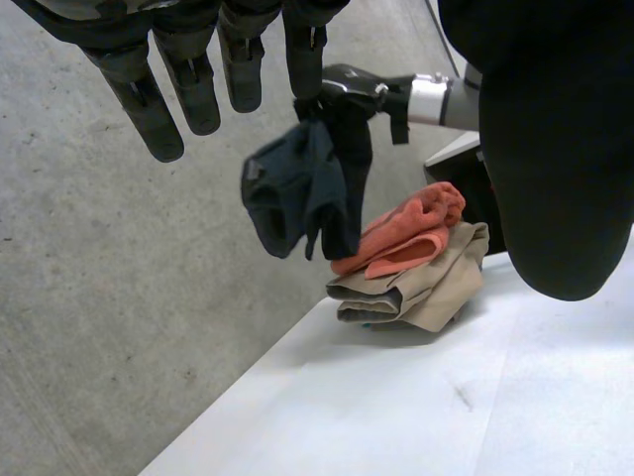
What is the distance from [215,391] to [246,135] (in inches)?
24.55

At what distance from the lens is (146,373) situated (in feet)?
2.244

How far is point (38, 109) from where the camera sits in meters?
0.663

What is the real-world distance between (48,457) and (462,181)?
5.934 ft

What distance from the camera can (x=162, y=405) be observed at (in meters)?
0.691

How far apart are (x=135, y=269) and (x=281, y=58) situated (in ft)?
2.711

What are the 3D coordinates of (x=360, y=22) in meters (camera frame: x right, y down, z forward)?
(0.183, -0.957, 1.687)

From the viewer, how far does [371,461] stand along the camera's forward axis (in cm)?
41.3

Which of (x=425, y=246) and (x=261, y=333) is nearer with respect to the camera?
(x=425, y=246)

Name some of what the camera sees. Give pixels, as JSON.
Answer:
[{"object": "dark cloth", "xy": [292, 193]}]

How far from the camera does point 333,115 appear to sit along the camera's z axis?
54.9cm

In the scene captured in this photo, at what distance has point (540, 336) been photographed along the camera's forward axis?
47.6 centimetres

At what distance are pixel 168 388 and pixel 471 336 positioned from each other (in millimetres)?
531

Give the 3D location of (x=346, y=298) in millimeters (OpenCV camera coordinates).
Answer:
(47, 97, 653)

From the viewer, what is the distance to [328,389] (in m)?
0.593

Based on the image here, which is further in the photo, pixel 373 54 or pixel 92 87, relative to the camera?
pixel 373 54

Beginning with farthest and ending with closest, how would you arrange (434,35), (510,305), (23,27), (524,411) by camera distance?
(434,35) → (23,27) → (510,305) → (524,411)

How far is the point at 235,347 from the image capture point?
2.725 feet
